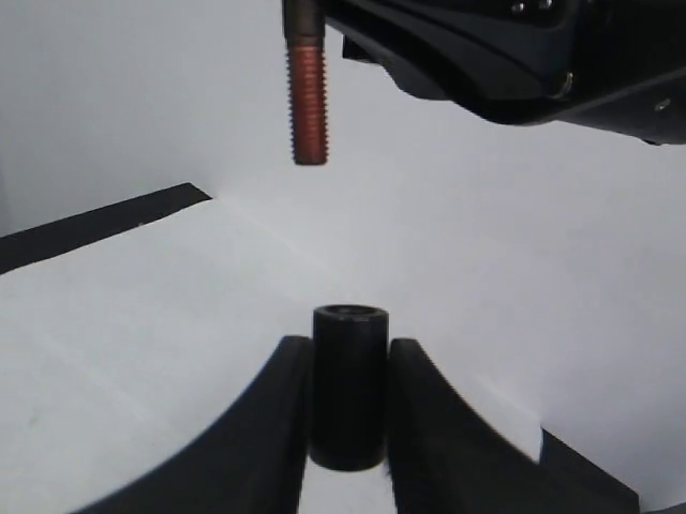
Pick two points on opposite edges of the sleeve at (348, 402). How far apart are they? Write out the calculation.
Actual size ≈ 3.4 cm
Opposite edges: (347, 471), (351, 305)
Size in pixels = sqrt((351 - 347)^2 + (471 - 305)^2) = 166 px
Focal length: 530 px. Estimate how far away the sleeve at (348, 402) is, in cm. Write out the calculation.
Distance = focal length * actual size / size in pixels = 530 * 3.4 / 166 = 10.9 cm
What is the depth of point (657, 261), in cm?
61.0
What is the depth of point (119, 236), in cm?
67.8
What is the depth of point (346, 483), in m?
0.52
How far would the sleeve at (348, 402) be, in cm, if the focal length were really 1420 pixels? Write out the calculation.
Distance = focal length * actual size / size in pixels = 1420 * 3.4 / 166 = 29.1 cm
